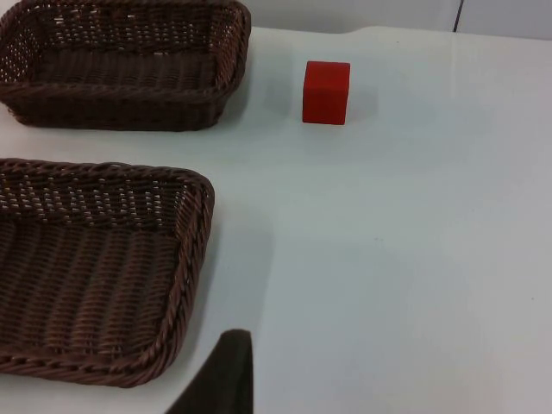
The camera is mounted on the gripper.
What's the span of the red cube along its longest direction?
6.7 cm
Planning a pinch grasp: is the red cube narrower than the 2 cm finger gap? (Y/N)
N
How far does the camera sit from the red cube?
57.2 cm
